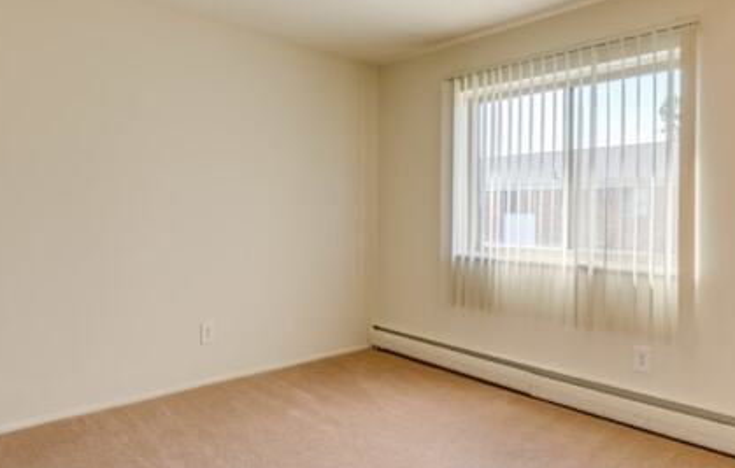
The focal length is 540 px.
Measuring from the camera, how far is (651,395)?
2.70 metres

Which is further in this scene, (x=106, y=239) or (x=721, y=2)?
(x=106, y=239)

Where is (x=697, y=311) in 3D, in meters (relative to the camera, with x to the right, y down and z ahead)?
(1.57, 0.37, 2.54)

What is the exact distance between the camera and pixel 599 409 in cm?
284

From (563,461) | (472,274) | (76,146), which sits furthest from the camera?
(472,274)

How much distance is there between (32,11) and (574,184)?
290 centimetres

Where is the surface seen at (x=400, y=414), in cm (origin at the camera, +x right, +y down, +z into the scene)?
(18, 96, 290)

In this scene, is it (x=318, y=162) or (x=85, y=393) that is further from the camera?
(x=318, y=162)

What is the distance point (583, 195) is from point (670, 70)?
0.73m

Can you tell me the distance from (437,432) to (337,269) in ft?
5.42

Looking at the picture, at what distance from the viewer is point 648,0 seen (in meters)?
2.66

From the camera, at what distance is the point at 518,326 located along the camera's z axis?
330cm

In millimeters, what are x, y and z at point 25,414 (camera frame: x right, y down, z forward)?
(-1674, 882, 2688)

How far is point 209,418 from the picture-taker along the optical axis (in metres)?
2.83

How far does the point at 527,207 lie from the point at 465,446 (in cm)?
141

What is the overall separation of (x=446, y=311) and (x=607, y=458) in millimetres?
1514

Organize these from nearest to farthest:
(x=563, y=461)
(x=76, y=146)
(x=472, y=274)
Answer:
(x=563, y=461), (x=76, y=146), (x=472, y=274)

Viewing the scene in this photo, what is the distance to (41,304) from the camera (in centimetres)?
272

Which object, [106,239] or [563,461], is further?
[106,239]

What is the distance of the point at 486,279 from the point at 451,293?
1.05ft

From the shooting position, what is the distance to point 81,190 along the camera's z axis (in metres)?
2.81

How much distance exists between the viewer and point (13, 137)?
259cm

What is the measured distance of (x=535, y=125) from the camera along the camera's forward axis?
311cm
